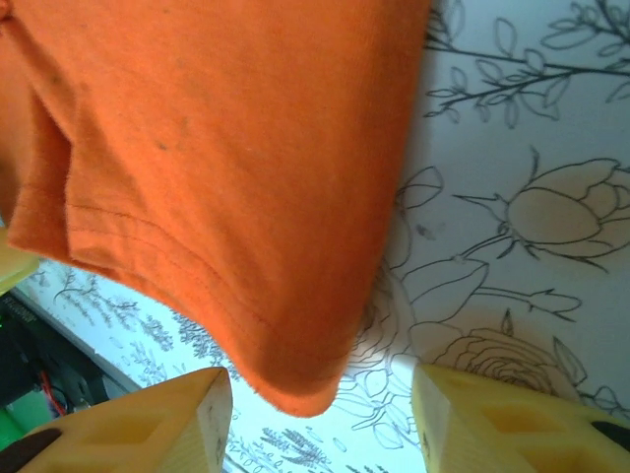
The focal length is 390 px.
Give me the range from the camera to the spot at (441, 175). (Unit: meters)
0.069
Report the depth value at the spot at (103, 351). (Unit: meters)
0.221
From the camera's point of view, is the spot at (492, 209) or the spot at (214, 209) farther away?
spot at (214, 209)
